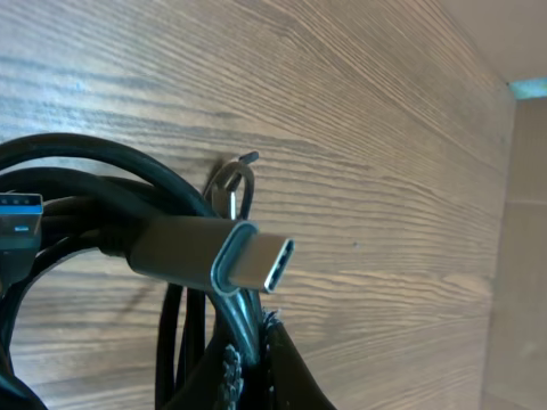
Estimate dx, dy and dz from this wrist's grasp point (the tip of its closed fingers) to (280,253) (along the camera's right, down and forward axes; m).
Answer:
(0.006, -0.024, -0.017)

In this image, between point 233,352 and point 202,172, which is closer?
point 233,352

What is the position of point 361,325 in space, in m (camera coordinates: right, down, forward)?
(0.102, 0.140, 0.434)

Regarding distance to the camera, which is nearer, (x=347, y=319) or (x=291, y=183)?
(x=291, y=183)

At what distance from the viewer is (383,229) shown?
45.2 centimetres

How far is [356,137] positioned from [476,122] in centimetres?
35.1

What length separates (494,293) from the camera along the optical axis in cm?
75.2

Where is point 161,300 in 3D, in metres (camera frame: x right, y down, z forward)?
(-0.079, 0.067, 0.257)

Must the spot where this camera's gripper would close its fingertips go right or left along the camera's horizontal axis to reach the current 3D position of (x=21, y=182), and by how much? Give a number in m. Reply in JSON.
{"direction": "left", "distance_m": 0.059}

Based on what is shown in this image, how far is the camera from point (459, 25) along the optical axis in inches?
22.07

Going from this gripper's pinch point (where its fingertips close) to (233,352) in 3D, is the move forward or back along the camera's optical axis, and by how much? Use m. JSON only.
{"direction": "back", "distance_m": 0.023}

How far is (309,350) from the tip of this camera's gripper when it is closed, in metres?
0.301

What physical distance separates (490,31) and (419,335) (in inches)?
18.36

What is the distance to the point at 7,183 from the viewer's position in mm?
90

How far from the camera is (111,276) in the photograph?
23.2cm

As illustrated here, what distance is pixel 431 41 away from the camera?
0.504 meters

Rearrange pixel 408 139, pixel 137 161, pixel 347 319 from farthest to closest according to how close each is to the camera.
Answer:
pixel 408 139 → pixel 347 319 → pixel 137 161

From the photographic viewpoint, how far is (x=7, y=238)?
8.0 cm

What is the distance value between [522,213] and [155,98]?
75.7 centimetres

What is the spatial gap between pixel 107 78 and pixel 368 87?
0.285 meters

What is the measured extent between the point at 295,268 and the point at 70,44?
249 millimetres

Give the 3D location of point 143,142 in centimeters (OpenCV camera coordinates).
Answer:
(-8.6, -4.1, 24.1)

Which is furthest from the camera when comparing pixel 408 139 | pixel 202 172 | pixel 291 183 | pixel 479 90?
pixel 479 90

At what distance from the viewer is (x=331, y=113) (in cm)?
37.0

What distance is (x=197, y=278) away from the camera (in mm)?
79

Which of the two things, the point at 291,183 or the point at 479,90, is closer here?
the point at 291,183

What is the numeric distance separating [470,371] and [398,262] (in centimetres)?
37.5
